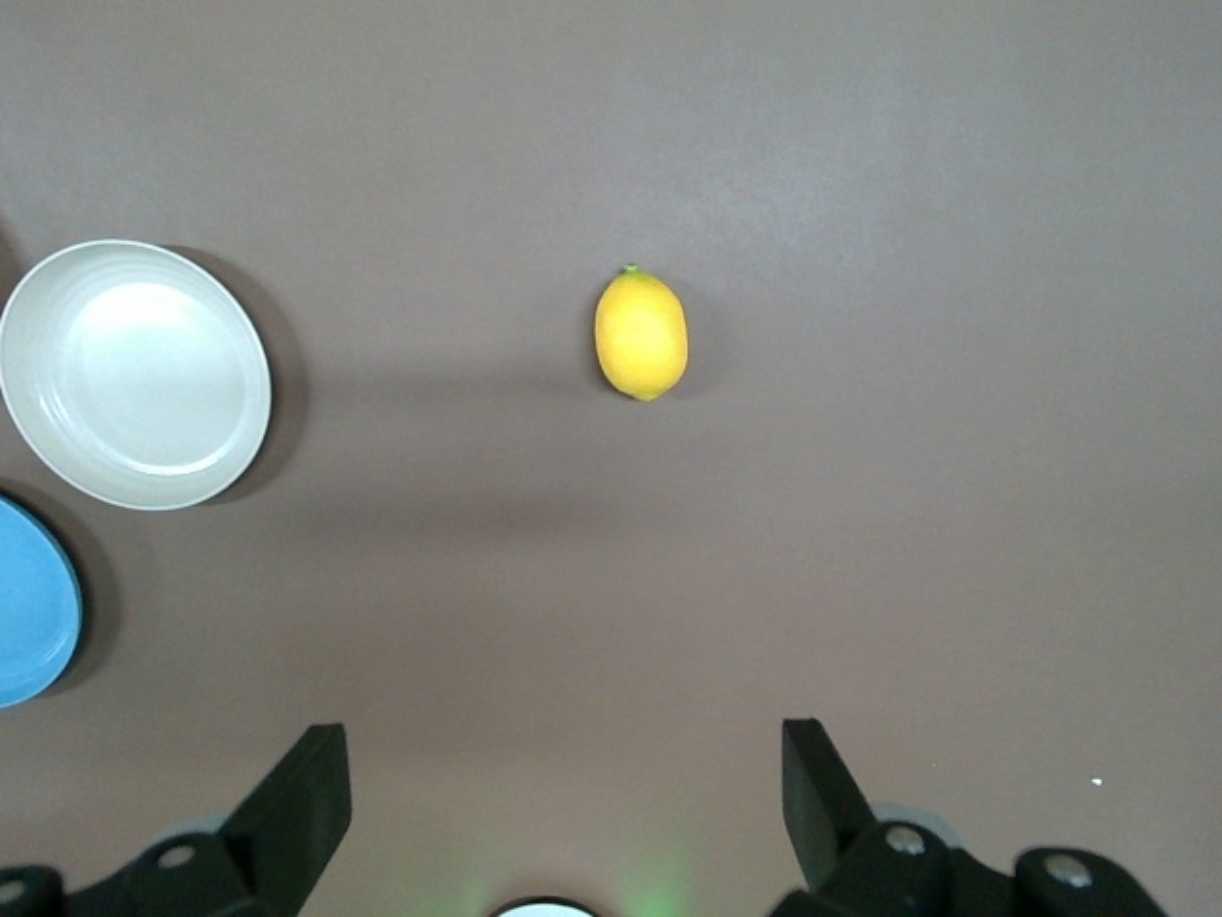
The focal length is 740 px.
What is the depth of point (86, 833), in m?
0.67
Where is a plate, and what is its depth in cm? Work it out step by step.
Position in the image: (134, 362)
Edge pixels: (135, 243), (135, 507)
Apparent size = 507 - 243 = 264 px
Physical size ≈ 19.7 cm
Distance from the camera = focal length × physical size / apparent size = 740 × 19.7 / 264 = 55.2 cm
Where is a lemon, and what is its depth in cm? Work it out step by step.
Position in the image: (638, 316)
Edge pixels: (640, 270), (640, 400)
Apparent size = 400 - 270 = 130 px
Physical size ≈ 8.9 cm
Distance from the camera = focal length × physical size / apparent size = 740 × 8.9 / 130 = 50.7 cm
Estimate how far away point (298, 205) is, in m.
0.53
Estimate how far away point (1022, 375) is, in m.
0.55
